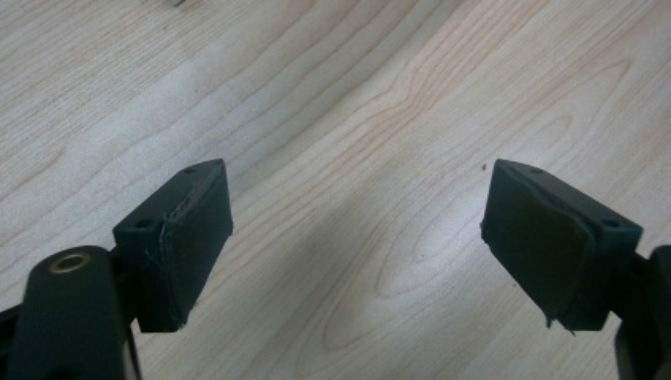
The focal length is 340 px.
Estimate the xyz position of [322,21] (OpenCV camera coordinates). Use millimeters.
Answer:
(-5, -78, 158)

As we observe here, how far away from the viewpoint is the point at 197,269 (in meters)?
0.082

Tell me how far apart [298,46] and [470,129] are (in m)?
0.087

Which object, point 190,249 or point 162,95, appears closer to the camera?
point 190,249

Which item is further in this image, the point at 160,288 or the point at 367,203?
the point at 367,203

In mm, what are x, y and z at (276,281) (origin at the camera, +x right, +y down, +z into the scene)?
(-23, 37, 137)

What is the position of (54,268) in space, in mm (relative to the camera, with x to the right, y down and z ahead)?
(-55, 16, 67)

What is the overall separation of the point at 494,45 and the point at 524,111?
0.036m

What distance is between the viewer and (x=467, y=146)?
155 mm

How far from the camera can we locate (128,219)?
0.071 meters

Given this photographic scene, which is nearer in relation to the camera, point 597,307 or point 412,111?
point 597,307

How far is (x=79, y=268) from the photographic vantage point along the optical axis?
0.219 feet

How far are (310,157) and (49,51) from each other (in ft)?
0.388

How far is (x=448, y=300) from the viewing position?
0.143 m

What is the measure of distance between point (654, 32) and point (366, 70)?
0.508 ft

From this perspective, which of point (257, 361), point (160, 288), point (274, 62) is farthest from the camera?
point (274, 62)

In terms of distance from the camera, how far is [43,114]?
138mm

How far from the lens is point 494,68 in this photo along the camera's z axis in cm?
16.3

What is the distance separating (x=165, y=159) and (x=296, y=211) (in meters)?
0.058

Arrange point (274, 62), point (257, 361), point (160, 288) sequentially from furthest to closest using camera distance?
point (274, 62) → point (257, 361) → point (160, 288)

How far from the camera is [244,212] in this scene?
14.0 centimetres

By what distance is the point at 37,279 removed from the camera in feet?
0.208

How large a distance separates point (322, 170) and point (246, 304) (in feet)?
0.204
